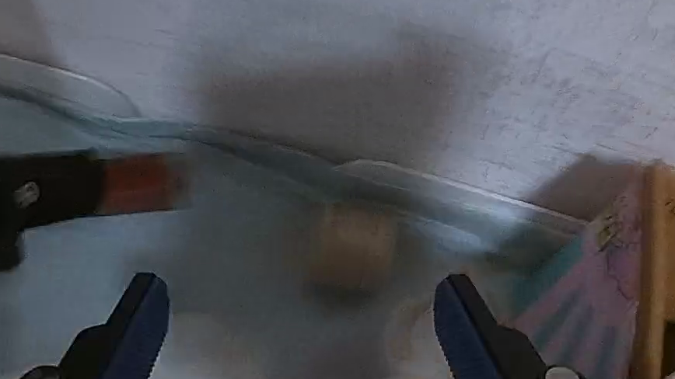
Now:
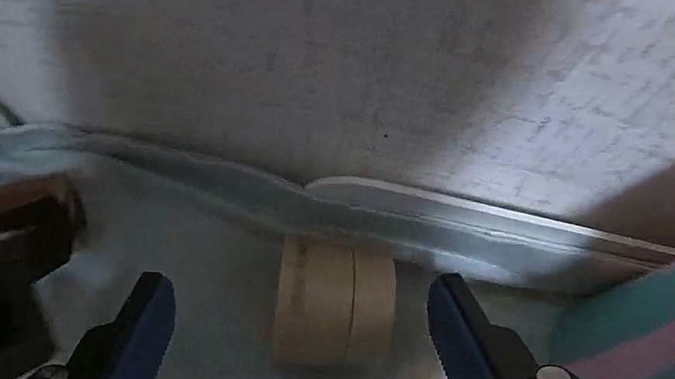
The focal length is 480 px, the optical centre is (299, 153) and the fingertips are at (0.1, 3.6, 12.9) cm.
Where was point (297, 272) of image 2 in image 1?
[330, 229]
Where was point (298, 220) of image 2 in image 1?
[334, 191]
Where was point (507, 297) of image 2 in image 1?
[480, 264]
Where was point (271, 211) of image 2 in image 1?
[316, 184]
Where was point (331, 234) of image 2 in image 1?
[356, 203]
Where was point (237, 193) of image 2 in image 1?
[294, 171]
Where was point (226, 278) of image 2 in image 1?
[280, 231]
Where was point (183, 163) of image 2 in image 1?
[259, 149]
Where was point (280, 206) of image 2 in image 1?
[322, 180]
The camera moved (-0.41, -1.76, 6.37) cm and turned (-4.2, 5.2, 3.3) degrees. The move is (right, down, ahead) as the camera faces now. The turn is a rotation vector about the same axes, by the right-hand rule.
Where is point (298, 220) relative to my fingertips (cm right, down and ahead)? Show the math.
In image 1: (334, 191)
Lens distortion: small
Corrected for the turn = (334, 191) rotated by (4.2, -5.2, -3.3) degrees = (291, 155)
Disparity in y = 155 - 220 = -65 px
Pixels from centre = 155 - 153 = 2 px
Depth = (focal length * move down - pixels from centre * move ahead) / disparity = (480 * (-1.76) - 2 * 6.37) / (-65) = (-844.8 - 12.74) / (-65) = -857.54 / (-65) = 13.2 cm
Right of the camera = (x - centre x) * depth / focal length = (298 - 299) * 13.2 / 480 = 0.0 cm
Down from the camera = (y - centre y) * depth / focal length = (220 - 153) * 13.2 / 480 = 1.8 cm
From the fingertips = (right, down, depth) - fingertips = (0.0, 1.8, 13.2) - (0.1, 3.6, 12.9) = (-0.1, -1.8, 0.3) cm
Between the fingers? maybe
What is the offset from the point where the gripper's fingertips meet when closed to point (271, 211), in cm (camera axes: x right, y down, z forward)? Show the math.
In image 1: (316, 184)
Lens distortion: small
Corrected for the turn = (316, 184) rotated by (4.2, -5.2, -3.3) degrees = (273, 149)
Disparity in y = 149 - 211 = -62 px
Pixels from centre = 149 - 153 = -4 px
Depth = (focal length * move down - pixels from centre * move ahead) / disparity = (480 * (-1.76) - (-4) * 6.37) / (-62) = (-844.8 - (-25.48)) / (-62) = -819.32 / (-62) = 13.2 cm
Right of the camera = (x - centre x) * depth / focal length = (271 - 299) * 13.2 / 480 = -0.8 cm
Down from the camera = (y - centre y) * depth / focal length = (211 - 153) * 13.2 / 480 = 1.6 cm
From the fingertips = (right, down, depth) - fingertips = (-0.8, 1.6, 13.2) - (0.1, 3.6, 12.9) = (-0.9, -2.0, 0.3) cm
Between the fingers? no
